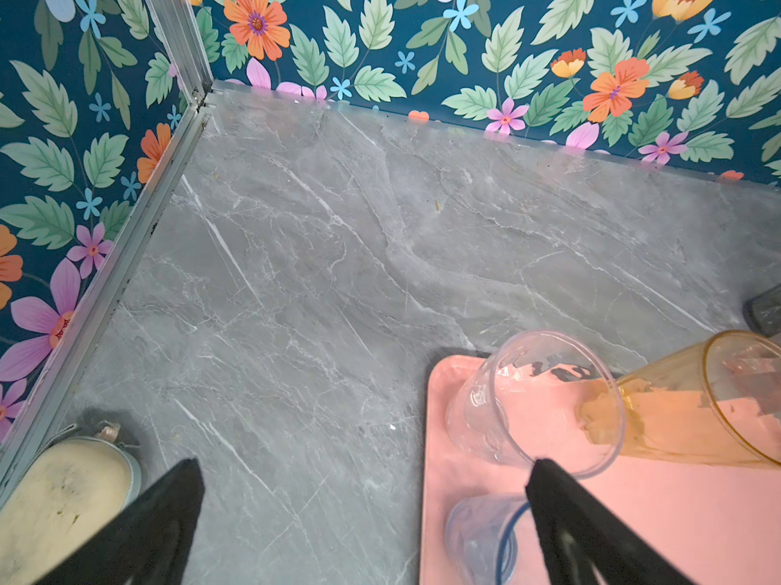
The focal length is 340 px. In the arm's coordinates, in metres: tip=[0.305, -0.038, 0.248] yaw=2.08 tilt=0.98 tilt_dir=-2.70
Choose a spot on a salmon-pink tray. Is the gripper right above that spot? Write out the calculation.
Salmon-pink tray: pixel (739, 525)
Spot straight below the gripper: (346, 484)
Gap right in the image ≈ 0.364 m
Gap up in the image ≈ -0.031 m
Image right, in the arm's axes = (cos(yaw), sin(yaw)) = (cos(2.08), sin(2.08)) = (-0.487, 0.873)
Image up, in the arm's axes = (-sin(yaw), cos(yaw)) = (-0.873, -0.487)
Move = gap right × image right + gap up × image up = 0.364 × (-0.487, 0.873) + (-0.031) × (-0.873, -0.487) = (-0.150, 0.333) m
Target = tip + move = (0.305, -0.038) + (-0.150, 0.333) = (0.155, 0.295) m
Length of the move = √((-0.150)² + 0.333²) = 0.365 m
Lined up (within 0.02 m)? 0.365 ≥ 0.02, so no
